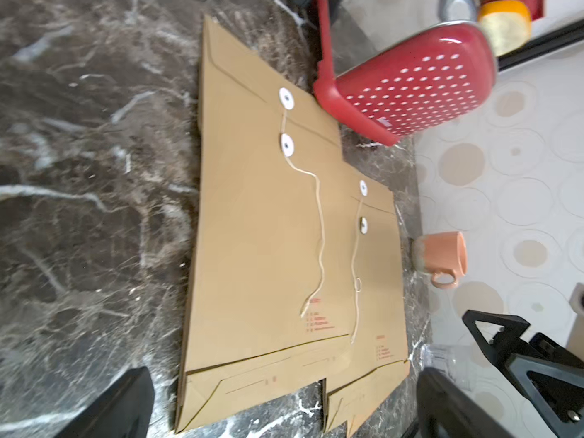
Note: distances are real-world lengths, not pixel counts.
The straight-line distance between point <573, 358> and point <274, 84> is 42.7 cm.
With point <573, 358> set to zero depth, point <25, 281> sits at -15.6 cm.
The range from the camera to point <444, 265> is 59.6 cm.
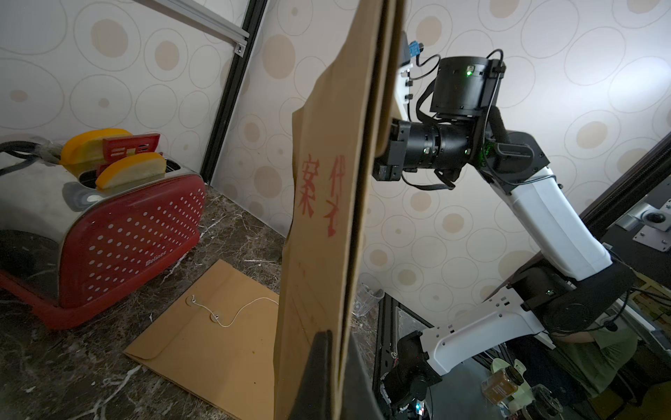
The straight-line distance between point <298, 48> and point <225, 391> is 75.9 cm.
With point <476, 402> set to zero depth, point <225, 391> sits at -26.0 cm.
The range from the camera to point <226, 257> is 58.8 cm.
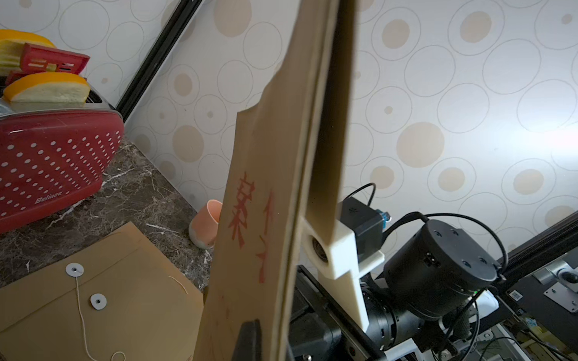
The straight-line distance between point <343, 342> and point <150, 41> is 77.9 cm.
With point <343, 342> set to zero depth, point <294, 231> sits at -11.5 cm.
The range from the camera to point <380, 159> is 70.1 cm.
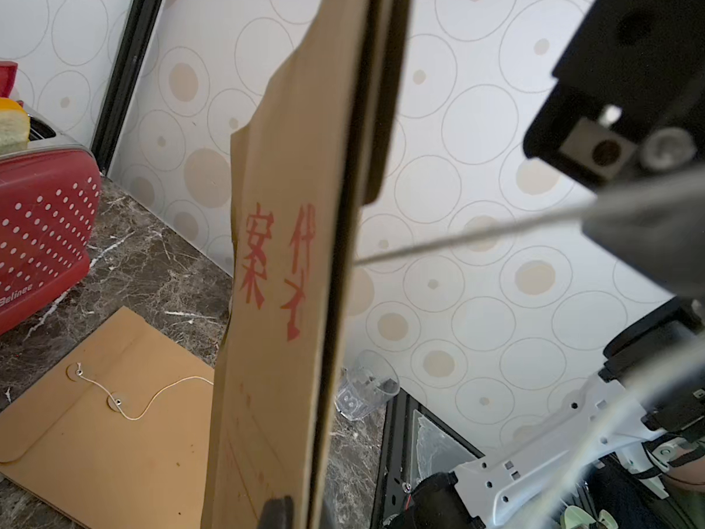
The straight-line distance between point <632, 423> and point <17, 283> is 61.6 cm.
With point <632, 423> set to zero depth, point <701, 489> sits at 92.0 cm.
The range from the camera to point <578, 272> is 69.0 cm.
